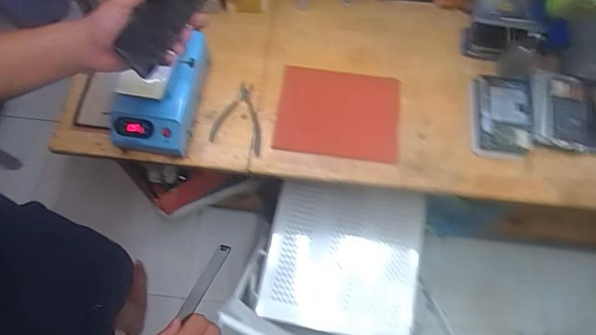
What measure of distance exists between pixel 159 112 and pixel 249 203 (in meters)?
0.672

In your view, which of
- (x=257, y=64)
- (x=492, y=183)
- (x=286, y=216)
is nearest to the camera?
(x=492, y=183)

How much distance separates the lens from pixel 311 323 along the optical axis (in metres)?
1.039

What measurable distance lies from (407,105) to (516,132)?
8.70 inches

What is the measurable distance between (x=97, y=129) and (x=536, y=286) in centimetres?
141.9

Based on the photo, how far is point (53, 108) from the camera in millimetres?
1517

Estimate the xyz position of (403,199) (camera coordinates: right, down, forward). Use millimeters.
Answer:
(347, 106, 1413)

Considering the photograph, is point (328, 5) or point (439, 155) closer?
point (439, 155)

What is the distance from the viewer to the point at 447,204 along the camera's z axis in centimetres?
110.0

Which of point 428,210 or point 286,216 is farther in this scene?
point 286,216

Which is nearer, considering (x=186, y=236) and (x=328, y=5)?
(x=328, y=5)

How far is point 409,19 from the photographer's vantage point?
1.009 metres

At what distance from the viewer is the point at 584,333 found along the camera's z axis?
4.591 ft

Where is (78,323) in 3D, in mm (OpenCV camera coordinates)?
(-309, 219, 608)

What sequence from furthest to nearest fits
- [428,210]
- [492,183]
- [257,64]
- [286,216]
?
1. [286,216]
2. [428,210]
3. [257,64]
4. [492,183]

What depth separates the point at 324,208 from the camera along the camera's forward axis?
1427 mm

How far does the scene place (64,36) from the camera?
1.596 feet

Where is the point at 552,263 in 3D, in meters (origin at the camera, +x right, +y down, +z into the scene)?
(0.870, 0.330, 1.475)

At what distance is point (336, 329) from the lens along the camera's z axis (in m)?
1.044

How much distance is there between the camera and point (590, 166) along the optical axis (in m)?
0.851

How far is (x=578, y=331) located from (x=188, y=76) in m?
1.449

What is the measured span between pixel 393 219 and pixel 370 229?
0.272ft

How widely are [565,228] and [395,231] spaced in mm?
536
